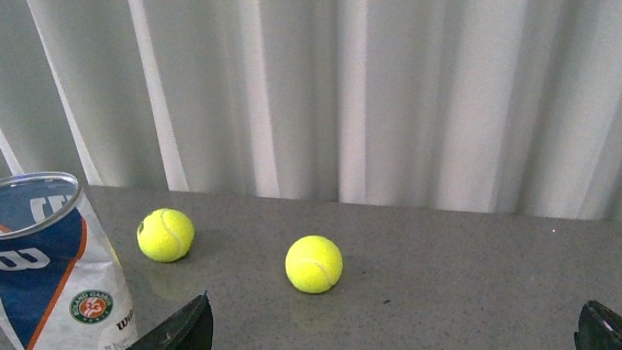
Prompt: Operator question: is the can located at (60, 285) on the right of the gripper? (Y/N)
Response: N.

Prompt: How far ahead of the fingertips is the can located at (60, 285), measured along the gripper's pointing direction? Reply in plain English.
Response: The along-axis distance from the fingertips to the can located at (60, 285) works out to 15.3 cm.

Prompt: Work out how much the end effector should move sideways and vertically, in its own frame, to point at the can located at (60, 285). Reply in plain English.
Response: Aligning the claw with the can located at (60, 285) in the end effector's frame takes 20.6 cm left and 12.0 cm down.

